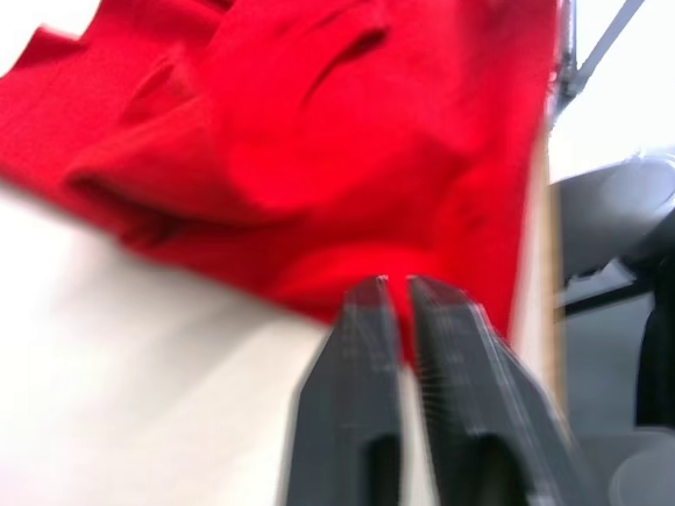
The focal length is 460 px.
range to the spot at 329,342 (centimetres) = 7.3
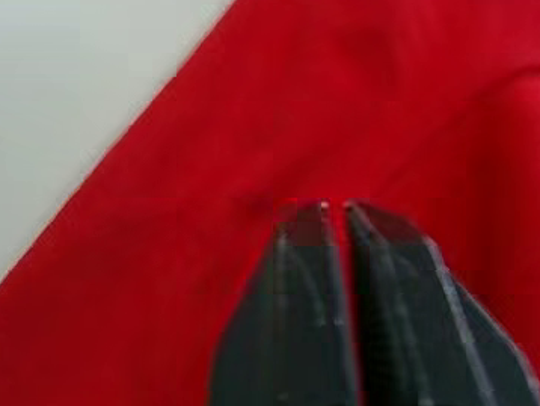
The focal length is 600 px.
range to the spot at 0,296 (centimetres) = 11.4
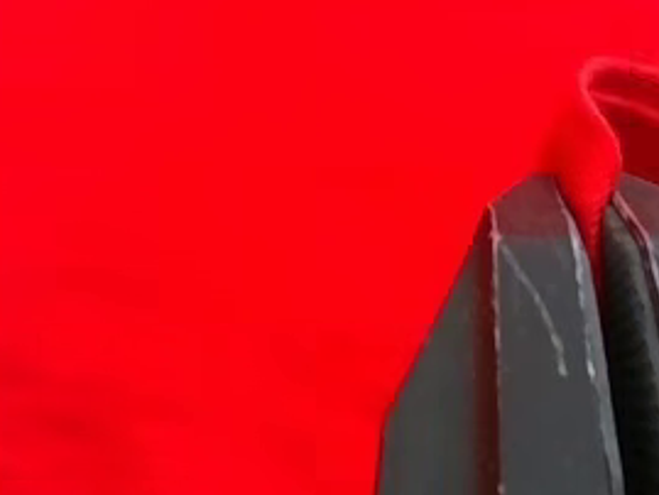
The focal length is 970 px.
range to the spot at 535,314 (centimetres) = 6.8
